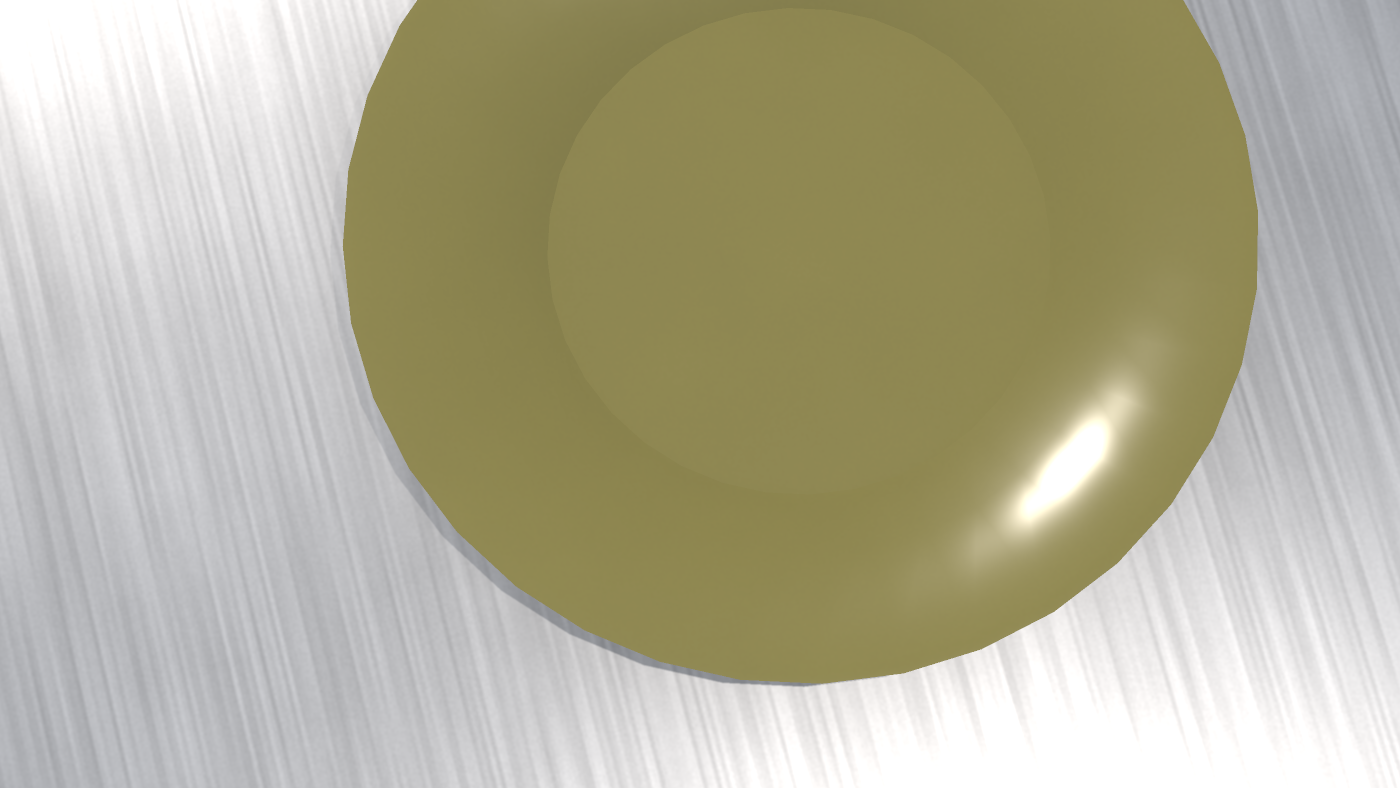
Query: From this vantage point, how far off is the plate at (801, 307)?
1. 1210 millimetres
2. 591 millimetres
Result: 2. 591 millimetres
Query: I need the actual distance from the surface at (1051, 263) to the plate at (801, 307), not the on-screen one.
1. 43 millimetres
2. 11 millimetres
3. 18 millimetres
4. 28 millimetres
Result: 1. 43 millimetres
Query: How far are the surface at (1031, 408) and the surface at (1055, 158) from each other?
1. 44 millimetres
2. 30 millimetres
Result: 1. 44 millimetres
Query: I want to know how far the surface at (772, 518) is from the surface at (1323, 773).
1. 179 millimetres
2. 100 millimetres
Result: 2. 100 millimetres
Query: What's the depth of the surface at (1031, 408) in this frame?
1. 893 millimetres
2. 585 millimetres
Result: 2. 585 millimetres
